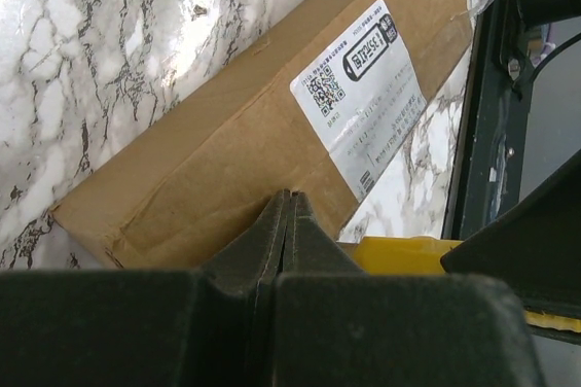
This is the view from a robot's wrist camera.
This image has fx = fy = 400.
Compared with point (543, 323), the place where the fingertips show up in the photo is higher.
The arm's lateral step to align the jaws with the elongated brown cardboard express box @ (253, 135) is 0.5 inches to the left.
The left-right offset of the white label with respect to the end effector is 1.1 inches to the right.
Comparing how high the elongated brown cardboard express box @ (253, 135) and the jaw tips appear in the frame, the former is higher.
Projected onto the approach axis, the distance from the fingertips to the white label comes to 2.0 inches.
